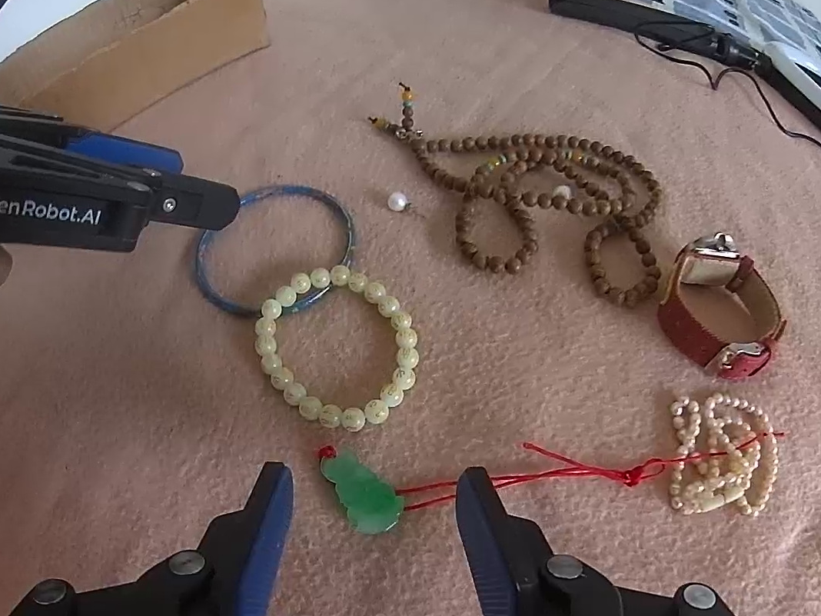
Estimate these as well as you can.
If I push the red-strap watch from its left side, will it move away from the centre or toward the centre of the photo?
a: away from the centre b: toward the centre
a: away from the centre
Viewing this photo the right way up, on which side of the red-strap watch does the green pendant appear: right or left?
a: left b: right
a: left
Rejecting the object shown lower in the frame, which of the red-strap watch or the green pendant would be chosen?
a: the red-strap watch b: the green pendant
a: the red-strap watch
